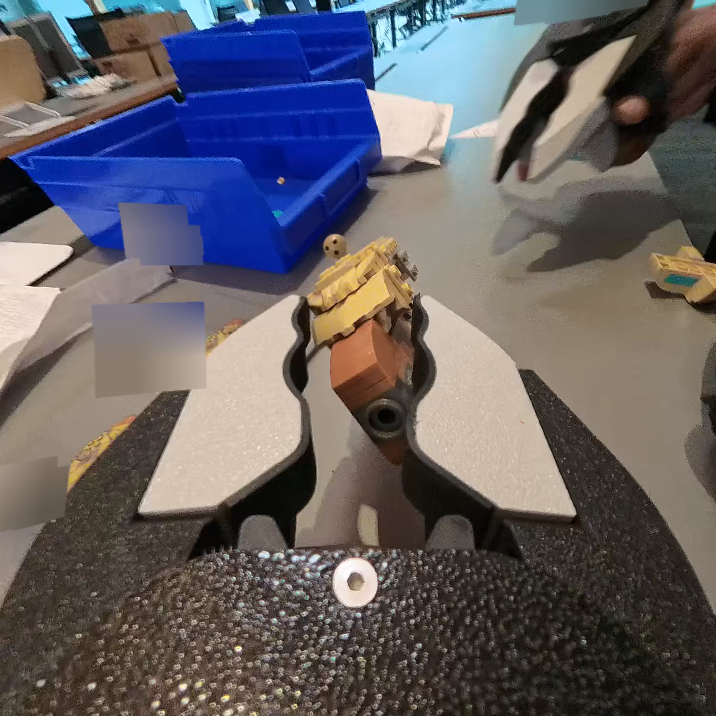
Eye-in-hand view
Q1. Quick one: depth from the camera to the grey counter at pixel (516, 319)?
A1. 24.4 centimeters

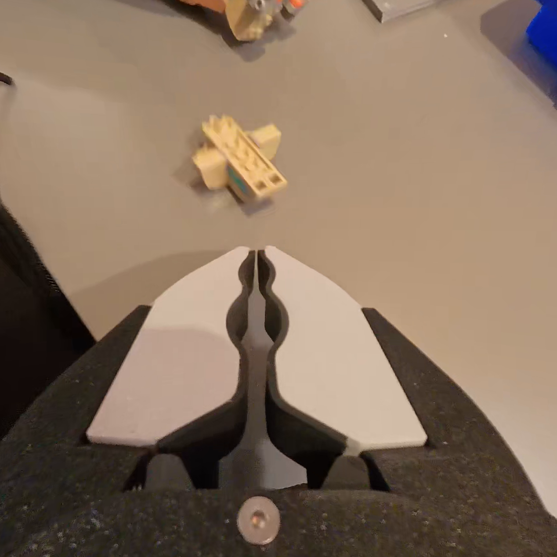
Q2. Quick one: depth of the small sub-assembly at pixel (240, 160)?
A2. 16.4 centimeters

